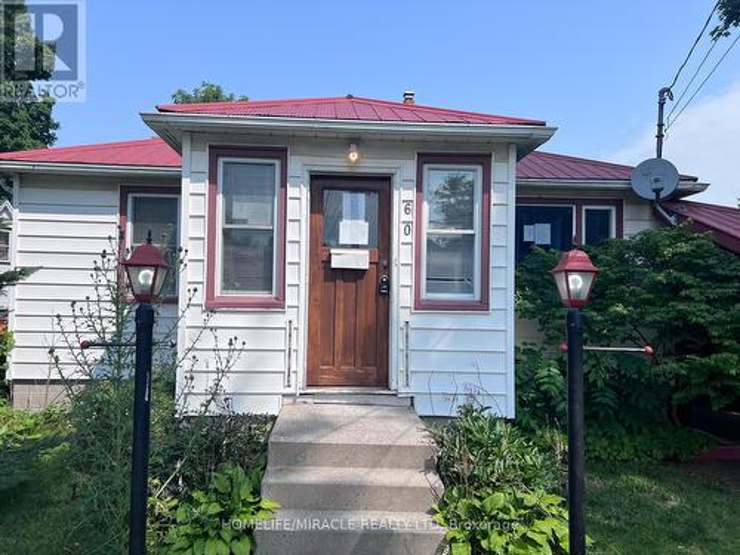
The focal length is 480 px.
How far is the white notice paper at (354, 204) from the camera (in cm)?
491.4
